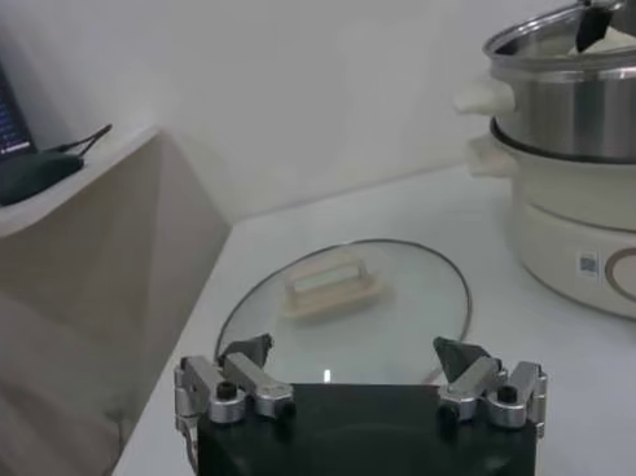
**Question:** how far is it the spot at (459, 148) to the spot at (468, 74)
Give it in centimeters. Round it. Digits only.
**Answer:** 12

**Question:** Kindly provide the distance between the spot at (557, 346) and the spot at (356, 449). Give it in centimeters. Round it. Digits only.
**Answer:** 29

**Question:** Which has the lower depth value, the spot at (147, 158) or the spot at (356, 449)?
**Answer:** spot at (356, 449)

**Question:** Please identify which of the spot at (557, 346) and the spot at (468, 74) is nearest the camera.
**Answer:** spot at (557, 346)

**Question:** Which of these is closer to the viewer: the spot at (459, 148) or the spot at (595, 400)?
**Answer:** spot at (595, 400)

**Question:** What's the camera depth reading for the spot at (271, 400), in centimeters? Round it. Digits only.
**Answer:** 15

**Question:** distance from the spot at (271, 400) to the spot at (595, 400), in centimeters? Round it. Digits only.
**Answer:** 27

